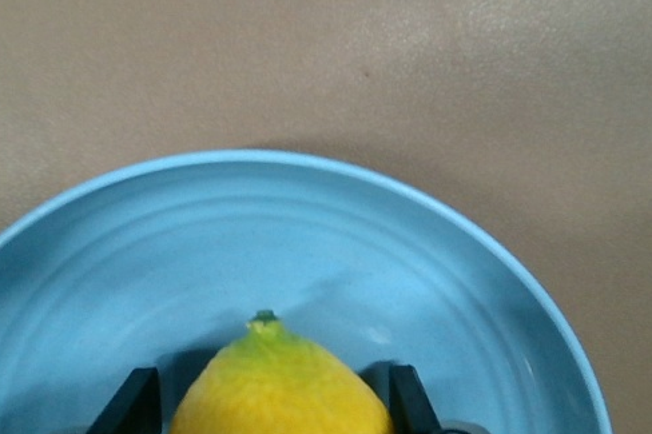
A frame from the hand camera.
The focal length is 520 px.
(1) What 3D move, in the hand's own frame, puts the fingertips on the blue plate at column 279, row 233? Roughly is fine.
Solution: Right by 0 cm, up by 5 cm, back by 1 cm
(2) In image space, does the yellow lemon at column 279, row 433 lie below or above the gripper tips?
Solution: Below
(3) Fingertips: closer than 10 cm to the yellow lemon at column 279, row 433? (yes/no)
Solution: Yes
